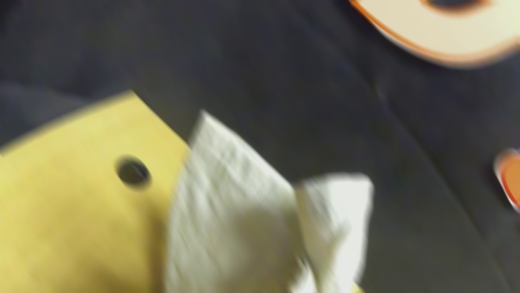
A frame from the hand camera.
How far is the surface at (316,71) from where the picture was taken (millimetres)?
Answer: 379
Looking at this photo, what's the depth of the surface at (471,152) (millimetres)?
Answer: 325
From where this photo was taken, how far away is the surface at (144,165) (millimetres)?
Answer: 468
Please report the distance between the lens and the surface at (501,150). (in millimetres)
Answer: 298
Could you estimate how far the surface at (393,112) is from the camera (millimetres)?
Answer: 358
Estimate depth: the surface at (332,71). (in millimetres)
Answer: 370
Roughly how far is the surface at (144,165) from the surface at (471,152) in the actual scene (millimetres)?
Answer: 512
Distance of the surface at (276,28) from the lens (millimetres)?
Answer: 374
